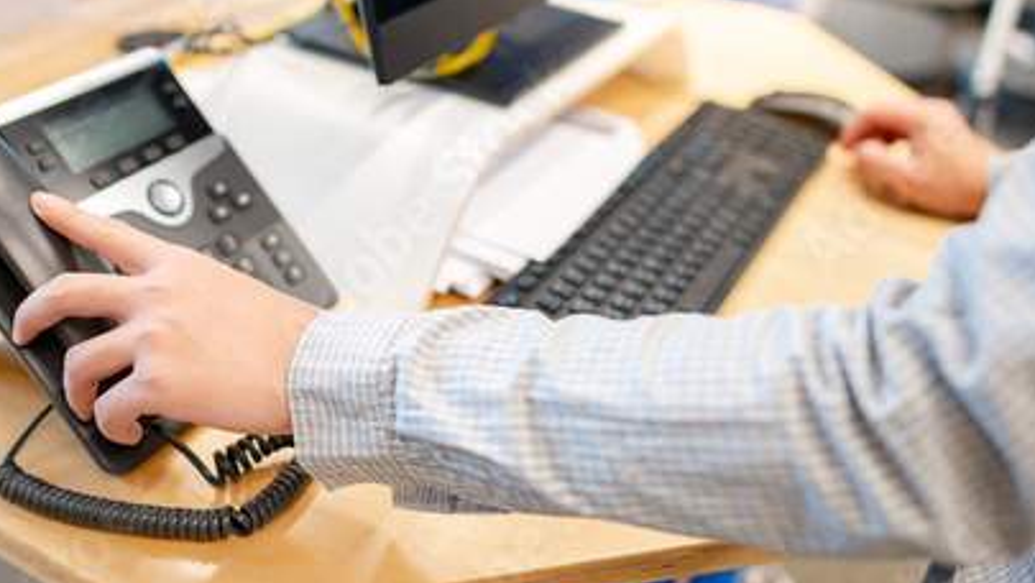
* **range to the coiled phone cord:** 516mm
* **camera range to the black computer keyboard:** 717mm
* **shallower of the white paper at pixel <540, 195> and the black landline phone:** the black landline phone
